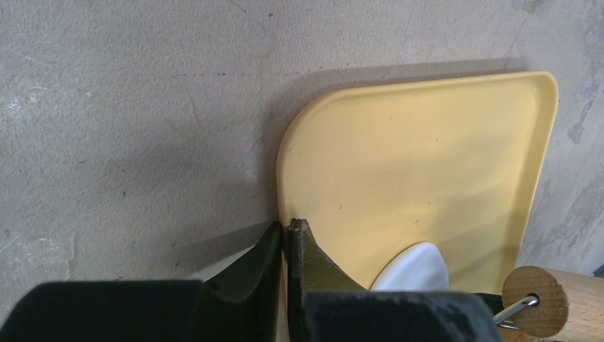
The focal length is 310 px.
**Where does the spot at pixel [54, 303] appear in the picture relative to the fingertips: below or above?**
below

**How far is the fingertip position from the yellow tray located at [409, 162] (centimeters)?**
around 8.3 cm

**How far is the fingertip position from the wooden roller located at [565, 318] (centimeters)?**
around 14.5 cm

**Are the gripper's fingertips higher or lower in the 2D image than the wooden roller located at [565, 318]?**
higher

